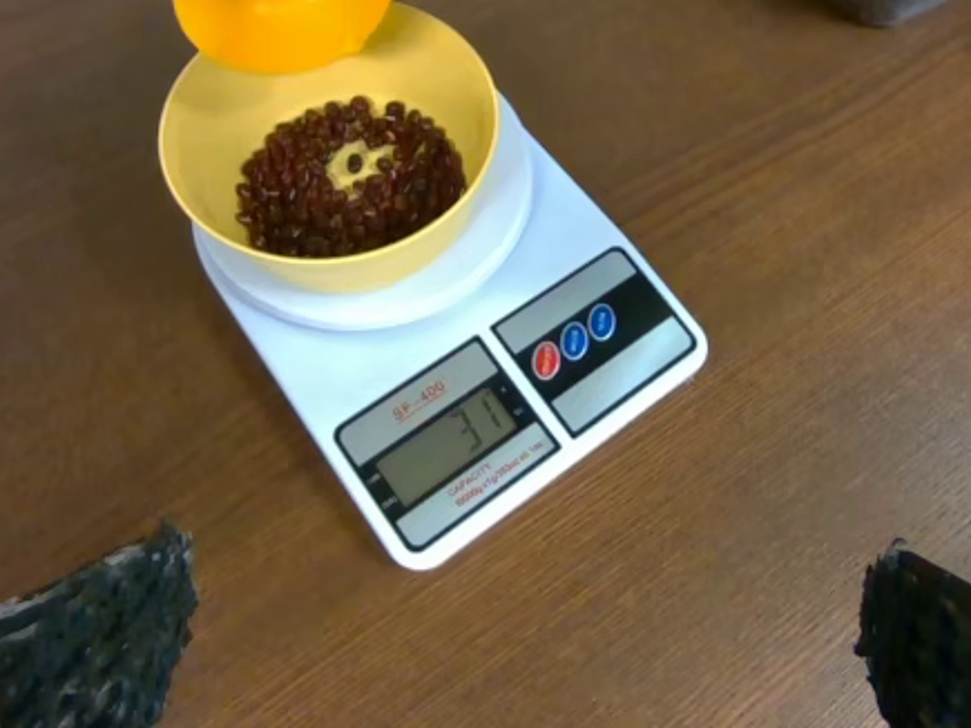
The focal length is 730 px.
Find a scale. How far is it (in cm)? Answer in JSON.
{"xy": [465, 374], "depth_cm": 28.7}
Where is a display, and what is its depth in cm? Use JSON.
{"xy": [472, 427], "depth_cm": 28.0}
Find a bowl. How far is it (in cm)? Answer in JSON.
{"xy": [416, 68], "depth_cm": 29.7}
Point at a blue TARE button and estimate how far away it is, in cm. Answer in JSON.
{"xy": [599, 318], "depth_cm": 30.2}
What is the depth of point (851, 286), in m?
0.338
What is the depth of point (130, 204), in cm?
33.9
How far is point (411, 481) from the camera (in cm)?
27.0
